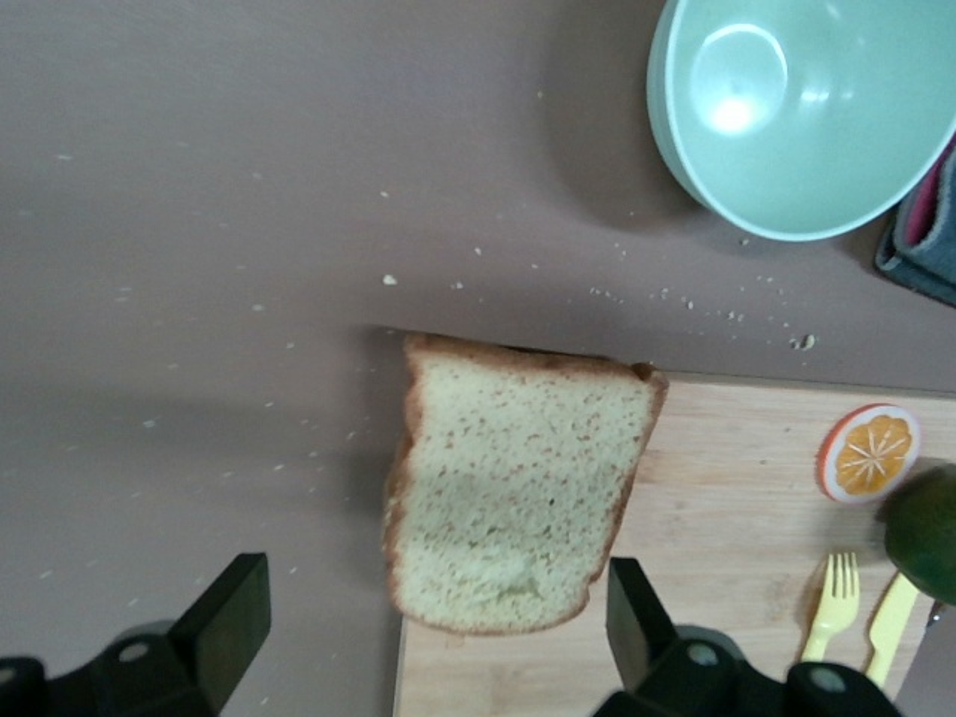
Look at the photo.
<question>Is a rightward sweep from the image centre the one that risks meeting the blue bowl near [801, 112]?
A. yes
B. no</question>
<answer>A</answer>
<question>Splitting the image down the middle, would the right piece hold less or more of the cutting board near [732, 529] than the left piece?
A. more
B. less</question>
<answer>A</answer>
